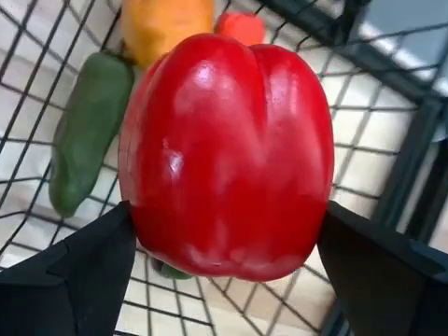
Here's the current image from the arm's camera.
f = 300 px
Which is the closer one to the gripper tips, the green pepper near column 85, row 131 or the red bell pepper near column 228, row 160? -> the red bell pepper
